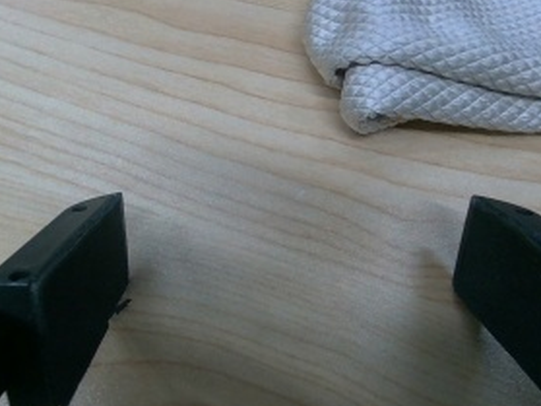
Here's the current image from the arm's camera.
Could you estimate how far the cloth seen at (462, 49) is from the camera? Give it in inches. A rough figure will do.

about 5 inches

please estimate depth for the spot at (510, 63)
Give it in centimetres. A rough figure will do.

about 12 centimetres

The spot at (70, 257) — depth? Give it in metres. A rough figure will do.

about 0.06 metres

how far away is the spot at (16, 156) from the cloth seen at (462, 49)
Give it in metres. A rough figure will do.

about 0.13 metres

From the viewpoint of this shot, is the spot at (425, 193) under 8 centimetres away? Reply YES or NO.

NO

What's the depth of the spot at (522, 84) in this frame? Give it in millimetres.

about 116 millimetres

